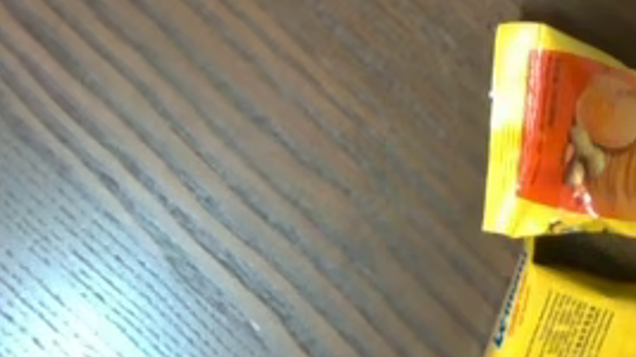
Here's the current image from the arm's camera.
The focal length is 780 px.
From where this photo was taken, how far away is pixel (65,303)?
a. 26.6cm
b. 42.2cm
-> a. 26.6cm
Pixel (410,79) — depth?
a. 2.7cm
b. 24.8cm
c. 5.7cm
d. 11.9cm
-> b. 24.8cm
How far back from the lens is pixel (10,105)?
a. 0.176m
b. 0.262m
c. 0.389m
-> b. 0.262m
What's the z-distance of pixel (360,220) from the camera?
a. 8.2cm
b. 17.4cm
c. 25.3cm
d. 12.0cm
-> c. 25.3cm
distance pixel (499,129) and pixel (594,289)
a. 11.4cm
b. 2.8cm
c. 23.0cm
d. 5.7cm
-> d. 5.7cm
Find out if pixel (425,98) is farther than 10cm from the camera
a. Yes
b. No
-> a. Yes
